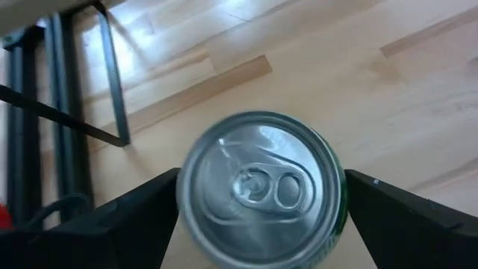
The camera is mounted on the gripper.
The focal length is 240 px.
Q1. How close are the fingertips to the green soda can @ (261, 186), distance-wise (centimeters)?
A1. 2.9 centimeters

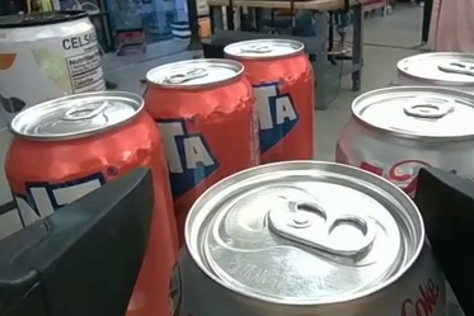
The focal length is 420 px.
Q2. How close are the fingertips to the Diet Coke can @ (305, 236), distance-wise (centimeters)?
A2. 1.6 centimeters

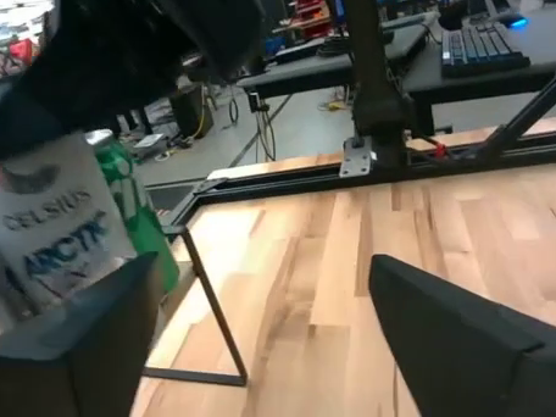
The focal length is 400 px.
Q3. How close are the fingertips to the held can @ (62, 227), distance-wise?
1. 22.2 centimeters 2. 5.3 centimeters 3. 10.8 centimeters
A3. 3

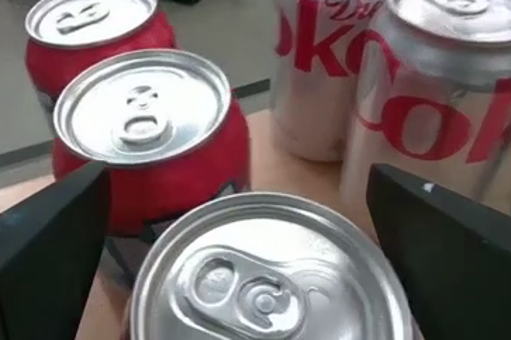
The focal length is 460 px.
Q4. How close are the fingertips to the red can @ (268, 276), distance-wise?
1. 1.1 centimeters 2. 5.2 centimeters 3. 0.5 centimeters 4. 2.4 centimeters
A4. 4

